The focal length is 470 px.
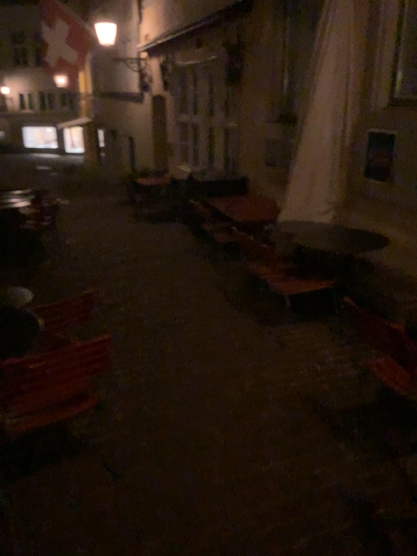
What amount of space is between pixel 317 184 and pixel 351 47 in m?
1.21

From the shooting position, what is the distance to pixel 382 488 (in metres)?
2.03

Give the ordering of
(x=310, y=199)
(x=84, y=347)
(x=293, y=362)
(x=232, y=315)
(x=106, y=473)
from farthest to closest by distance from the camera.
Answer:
1. (x=310, y=199)
2. (x=232, y=315)
3. (x=293, y=362)
4. (x=106, y=473)
5. (x=84, y=347)

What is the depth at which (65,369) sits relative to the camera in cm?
190

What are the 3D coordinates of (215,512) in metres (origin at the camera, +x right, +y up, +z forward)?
(0.03, -1.01, 1.97)

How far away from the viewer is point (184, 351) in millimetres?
3490

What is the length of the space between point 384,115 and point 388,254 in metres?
1.13

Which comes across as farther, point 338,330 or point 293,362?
point 338,330

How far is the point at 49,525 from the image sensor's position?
1901 mm

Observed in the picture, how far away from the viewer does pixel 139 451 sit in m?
2.37

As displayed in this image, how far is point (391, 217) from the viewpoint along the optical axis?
402 centimetres

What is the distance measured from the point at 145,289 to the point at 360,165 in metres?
2.46

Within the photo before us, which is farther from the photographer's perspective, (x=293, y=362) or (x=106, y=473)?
(x=293, y=362)

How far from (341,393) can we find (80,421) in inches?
59.8

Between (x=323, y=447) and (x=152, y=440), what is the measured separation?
878 millimetres

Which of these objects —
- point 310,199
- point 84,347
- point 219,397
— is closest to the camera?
point 84,347

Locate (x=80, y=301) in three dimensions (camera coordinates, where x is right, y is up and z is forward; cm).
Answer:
(-67, -16, 245)

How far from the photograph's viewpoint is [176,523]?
1919 millimetres

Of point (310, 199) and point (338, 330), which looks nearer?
point (338, 330)

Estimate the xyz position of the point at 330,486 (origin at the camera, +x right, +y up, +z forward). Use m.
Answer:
(0.54, -0.94, 2.06)

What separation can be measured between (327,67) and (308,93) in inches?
10.5

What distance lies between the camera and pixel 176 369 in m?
3.23

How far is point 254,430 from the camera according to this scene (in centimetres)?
251
